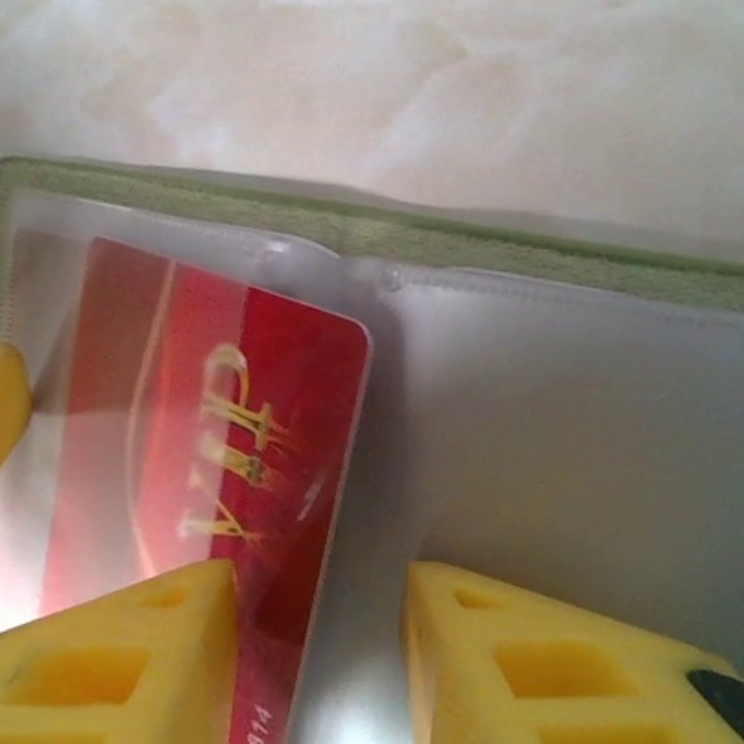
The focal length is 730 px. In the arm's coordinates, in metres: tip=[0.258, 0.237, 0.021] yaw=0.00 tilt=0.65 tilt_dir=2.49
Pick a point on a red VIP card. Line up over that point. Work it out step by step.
Red VIP card: pixel (218, 388)
Spot straight below the gripper: (334, 590)
Error right in the image ~ -0.018 m
Error up in the image ~ 0.025 m
Image right, in the arm's axes = (cos(yaw), sin(yaw)) = (cos(0.00), sin(0.00)) = (1.000, 0.000)
Image up, in the arm's axes = (-sin(yaw), cos(yaw)) = (0.000, 1.000)
Move = error right * image right + error up * image up = -0.018 * (1.000, 0.000) + 0.025 * (0.000, 1.000) = (-0.018, 0.025) m
Goal = tip + move = (0.258, 0.237) + (-0.018, 0.025) = (0.240, 0.262) m
Distance to move = sqrt((-0.018)**2 + 0.025**2) = 0.031 m
Lined up before the move (within 0.02 m)? 0.031 >= 0.02, so no
